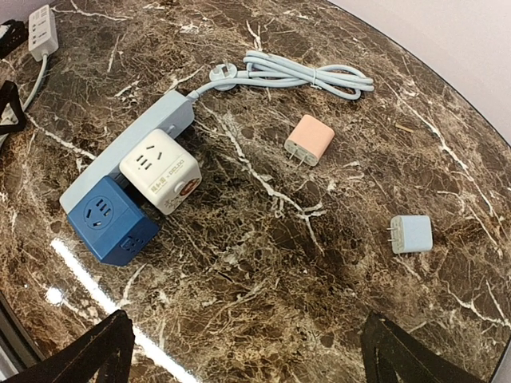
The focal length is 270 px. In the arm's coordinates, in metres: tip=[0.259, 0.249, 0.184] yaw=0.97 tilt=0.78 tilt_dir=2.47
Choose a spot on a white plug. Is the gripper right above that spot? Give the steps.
White plug: at (164, 171)
Spot straight below the gripper: (237, 301)
Gap right in the image ≈ -0.067 m
Gap up in the image ≈ 0.114 m
Image right, in the arm's axes = (cos(yaw), sin(yaw)) = (cos(0.97), sin(0.97)) = (0.565, 0.825)
Image up, in the arm's axes = (-sin(yaw), cos(yaw)) = (-0.825, 0.565)
Move = gap right × image right + gap up × image up = -0.067 × (0.565, 0.825) + 0.114 × (-0.825, 0.565) = (-0.132, 0.009) m
New position = tip + move = (0.259, 0.249) + (-0.132, 0.009) = (0.127, 0.258) m
Distance to move = √((-0.132)² + 0.009²) = 0.132 m
Lined up (within 0.02 m)? 0.132 ≥ 0.02, so no
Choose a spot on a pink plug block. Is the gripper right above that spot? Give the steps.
Pink plug block: at (311, 137)
Spot straight below the gripper: (237, 301)
Gap right in the image ≈ 0.080 m
Gap up in the image ≈ 0.169 m
Image right, in the arm's axes = (cos(yaw), sin(yaw)) = (cos(0.97), sin(0.97)) = (0.565, 0.825)
Image up, in the arm's axes = (-sin(yaw), cos(yaw)) = (-0.825, 0.565)
Move = gap right × image right + gap up × image up = 0.080 × (0.565, 0.825) + 0.169 × (-0.825, 0.565) = (-0.094, 0.161) m
New position = tip + move = (0.259, 0.249) + (-0.094, 0.161) = (0.165, 0.410) m
Distance to move = √((-0.094)² + 0.161²) = 0.186 m
Lined up (within 0.02 m)? 0.186 ≥ 0.02, so no
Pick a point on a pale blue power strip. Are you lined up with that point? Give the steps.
Pale blue power strip: at (171, 115)
Spot straight below the gripper: (237, 301)
Gap right in the image ≈ -0.070 m
Gap up in the image ≈ 0.181 m
Image right, in the arm's axes = (cos(yaw), sin(yaw)) = (cos(0.97), sin(0.97)) = (0.565, 0.825)
Image up, in the arm's axes = (-sin(yaw), cos(yaw)) = (-0.825, 0.565)
Move = gap right × image right + gap up × image up = -0.070 × (0.565, 0.825) + 0.181 × (-0.825, 0.565) = (-0.189, 0.045) m
New position = tip + move = (0.259, 0.249) + (-0.189, 0.045) = (0.070, 0.294) m
Distance to move = √((-0.189)² + 0.045²) = 0.194 m
Lined up (within 0.02 m)? 0.194 ≥ 0.02, so no
